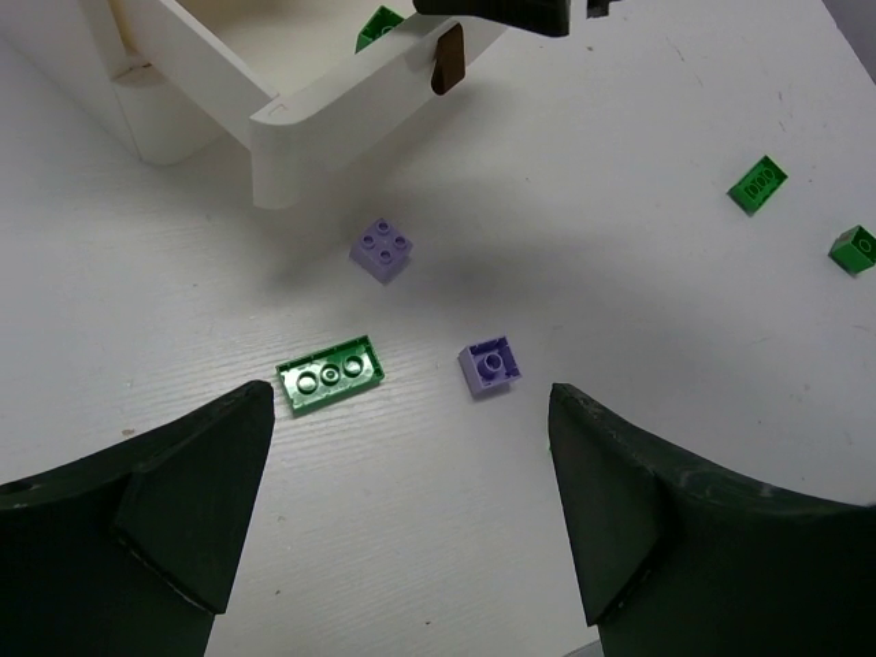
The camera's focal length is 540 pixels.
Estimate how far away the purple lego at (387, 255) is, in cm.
38.1
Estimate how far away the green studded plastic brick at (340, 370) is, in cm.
35.6
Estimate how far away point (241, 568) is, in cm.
31.0
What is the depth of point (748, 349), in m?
0.457
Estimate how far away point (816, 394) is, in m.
0.460
